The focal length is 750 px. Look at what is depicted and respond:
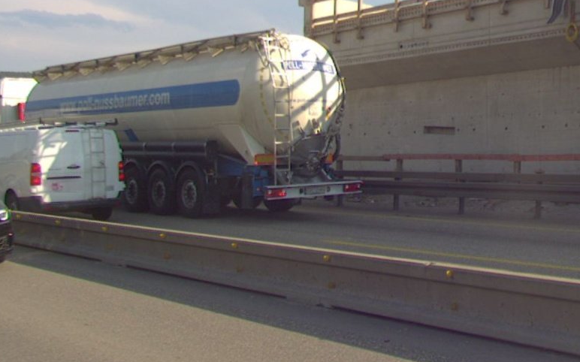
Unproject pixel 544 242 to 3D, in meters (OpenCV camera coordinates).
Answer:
(3.81, 0.92, 10.89)

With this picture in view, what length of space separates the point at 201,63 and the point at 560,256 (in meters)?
9.56

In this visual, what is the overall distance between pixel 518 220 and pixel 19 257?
8.74m

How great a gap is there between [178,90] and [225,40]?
1.77 m

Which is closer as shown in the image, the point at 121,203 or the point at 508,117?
the point at 121,203

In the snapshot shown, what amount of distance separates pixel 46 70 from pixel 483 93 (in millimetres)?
12352

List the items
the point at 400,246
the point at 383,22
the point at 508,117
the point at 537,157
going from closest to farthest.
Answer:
the point at 400,246, the point at 537,157, the point at 508,117, the point at 383,22

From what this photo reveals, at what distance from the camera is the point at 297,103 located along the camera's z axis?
14.4 m

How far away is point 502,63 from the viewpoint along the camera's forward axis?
18.8 m

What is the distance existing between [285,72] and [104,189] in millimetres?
4043

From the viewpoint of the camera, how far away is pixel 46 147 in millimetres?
14926

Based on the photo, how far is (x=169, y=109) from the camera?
17109 millimetres

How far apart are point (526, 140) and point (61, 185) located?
1090 centimetres

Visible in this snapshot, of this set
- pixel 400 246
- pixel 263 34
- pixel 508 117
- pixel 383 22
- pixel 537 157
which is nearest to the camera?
pixel 400 246

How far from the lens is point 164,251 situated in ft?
31.0

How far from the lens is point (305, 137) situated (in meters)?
14.9

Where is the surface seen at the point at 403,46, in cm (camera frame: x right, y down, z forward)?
(319, -368, 2083)

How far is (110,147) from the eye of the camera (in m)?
15.6

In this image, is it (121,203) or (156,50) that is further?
(156,50)

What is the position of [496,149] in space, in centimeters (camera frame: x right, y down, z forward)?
(551, -79, 1956)

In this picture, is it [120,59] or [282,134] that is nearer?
[282,134]

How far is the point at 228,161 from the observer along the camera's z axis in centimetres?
1642

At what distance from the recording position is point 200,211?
16272 millimetres
